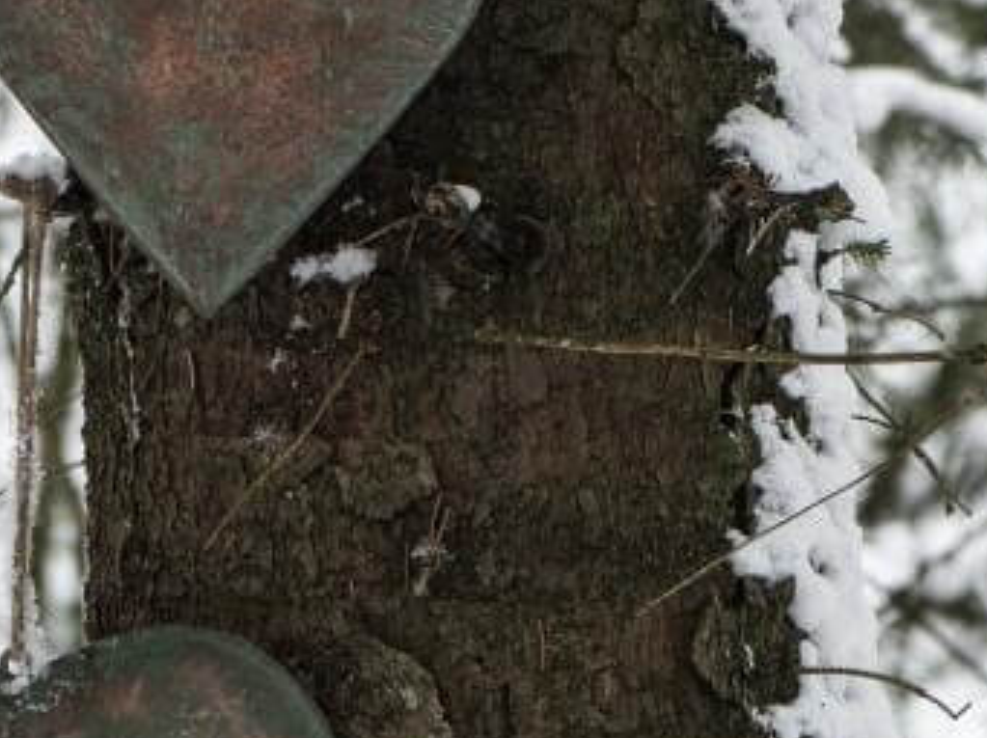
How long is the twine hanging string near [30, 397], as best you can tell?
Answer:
~11.7 centimetres
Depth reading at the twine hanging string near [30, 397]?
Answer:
~104.0 centimetres
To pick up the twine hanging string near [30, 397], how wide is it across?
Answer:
~0.5 centimetres
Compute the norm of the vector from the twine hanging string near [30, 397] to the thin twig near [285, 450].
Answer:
~8.8 centimetres
